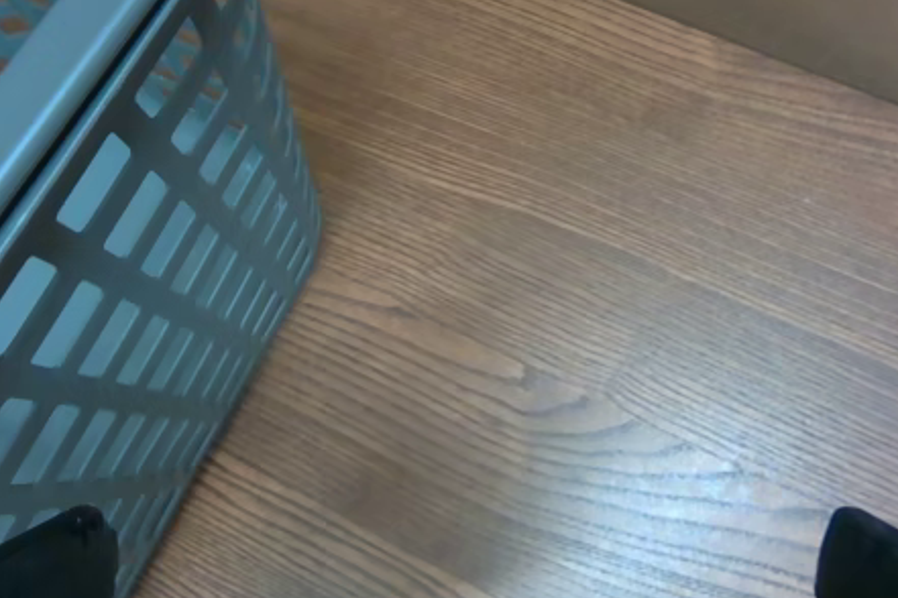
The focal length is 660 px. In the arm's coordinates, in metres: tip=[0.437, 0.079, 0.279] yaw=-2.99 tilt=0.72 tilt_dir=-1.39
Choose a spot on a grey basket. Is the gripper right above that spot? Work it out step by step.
Grey basket: pixel (45, 310)
Spot straight below the gripper: (468, 507)
Offset right in the image: about -0.104 m
Offset up in the image: about 0.050 m
Image right, in the arm's axes = (cos(yaw), sin(yaw)) = (cos(-2.99), sin(-2.99)) = (-0.989, -0.151)
Image up, in the arm's axes = (-sin(yaw), cos(yaw)) = (0.151, -0.989)
Move = offset right * image right + offset up * image up = -0.104 * (-0.989, -0.151) + 0.050 * (0.151, -0.989) = (0.110, -0.034) m
Target = tip + move = (0.437, 0.079) + (0.110, -0.034) = (0.547, 0.045) m
Distance to move = sqrt(0.110^2 + (-0.034)^2) = 0.115 m
Lined up (within 0.02 m)? 0.115 >= 0.02, so no
